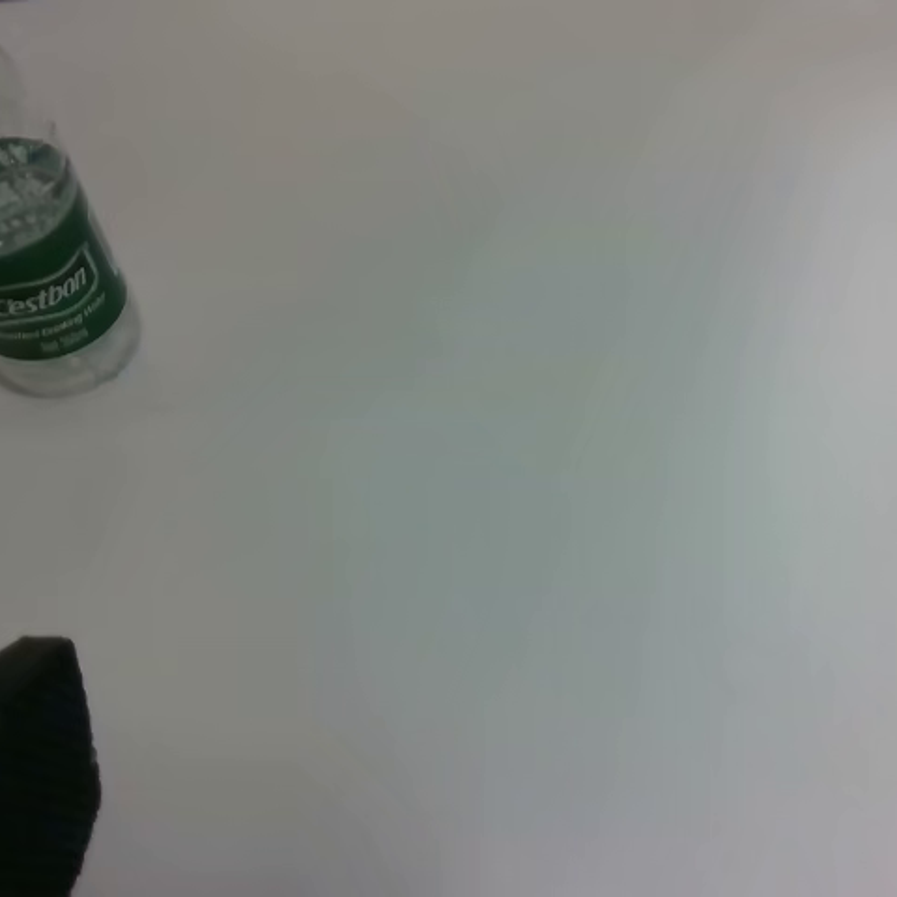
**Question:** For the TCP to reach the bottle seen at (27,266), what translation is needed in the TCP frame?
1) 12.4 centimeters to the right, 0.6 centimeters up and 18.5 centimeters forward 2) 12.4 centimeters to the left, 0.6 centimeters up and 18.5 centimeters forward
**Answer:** 2

